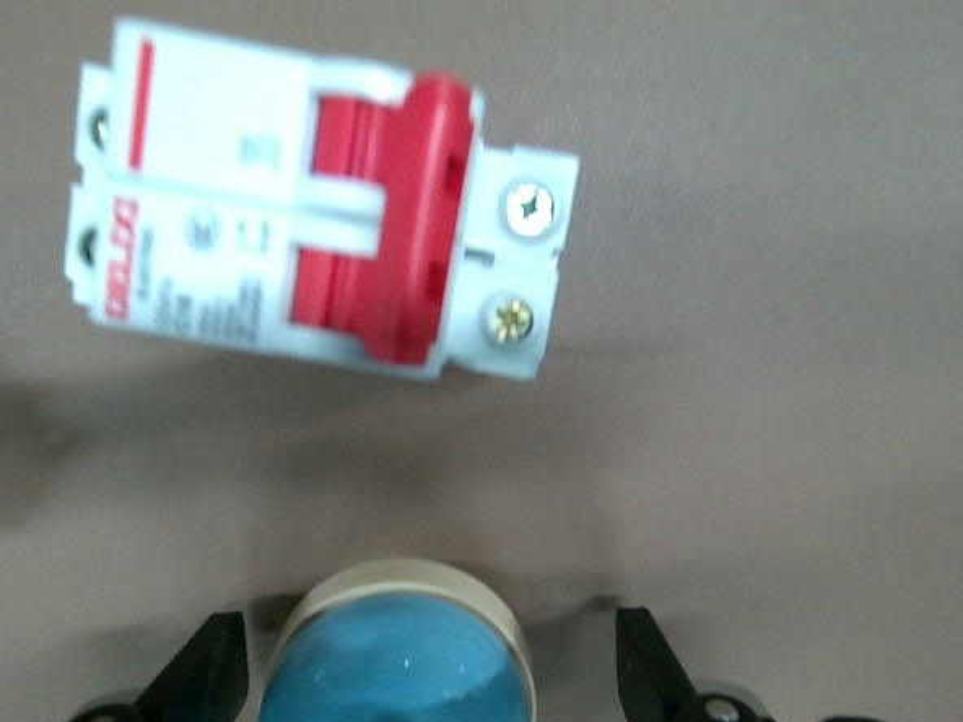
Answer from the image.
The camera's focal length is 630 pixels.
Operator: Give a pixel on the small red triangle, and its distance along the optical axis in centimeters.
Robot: I can't spot any small red triangle.
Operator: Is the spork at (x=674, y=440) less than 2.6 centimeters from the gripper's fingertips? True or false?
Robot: I don't see any spork in this image.
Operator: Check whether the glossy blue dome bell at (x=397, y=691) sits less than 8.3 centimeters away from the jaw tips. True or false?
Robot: true
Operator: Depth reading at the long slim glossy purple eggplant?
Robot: I don't see the long slim glossy purple eggplant anywhere in the frame.
